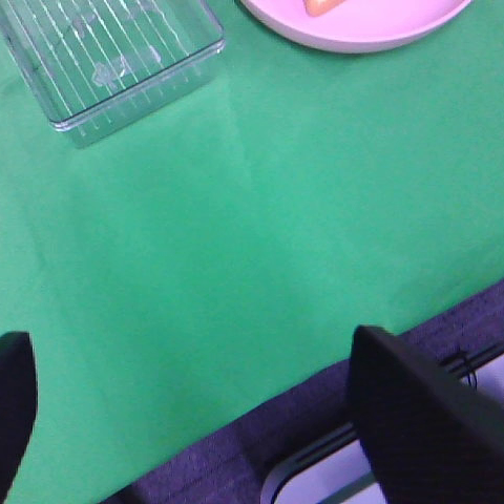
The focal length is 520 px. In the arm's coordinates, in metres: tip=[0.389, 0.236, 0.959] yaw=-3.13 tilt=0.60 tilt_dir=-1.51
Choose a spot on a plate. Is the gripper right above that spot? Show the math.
Plate: at (361, 25)
Going straight down, the gripper lands at: (192, 356)
Offset right in the image ≈ 0.126 m
Offset up in the image ≈ 0.249 m
Image right, in the arm's axes = (cos(yaw), sin(yaw)) = (cos(-3.13), sin(-3.13)) = (-1.000, -0.012)
Image up, in the arm's axes = (-sin(yaw), cos(yaw)) = (0.012, -1.000)
Move = offset right × image right + offset up × image up = 0.126 × (-1.000, -0.012) + 0.249 × (0.012, -1.000) = (-0.123, -0.251) m
New position = tip + move = (0.389, 0.236) + (-0.123, -0.251) = (0.266, -0.015) m
Length of the move = √((-0.123)² + (-0.251)²) = 0.280 m
Lined up (within 0.02 m)? 0.280 ≥ 0.02, so no
